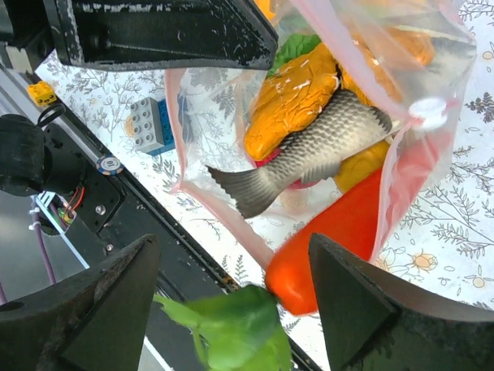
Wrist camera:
**Relative to the gripper, how far over to the left or right is the food at x=352, y=125? Report lengths in inches.**
3 inches right, approximately.

**How far apart are the fingertips and the bag at x=227, y=93? Report lengths in inches.**
roughly 13 inches

**Would moving the gripper 2.3 inches in its pointing direction leave it still before the food at x=352, y=125? Write 1 for yes and 0 for no.**
1

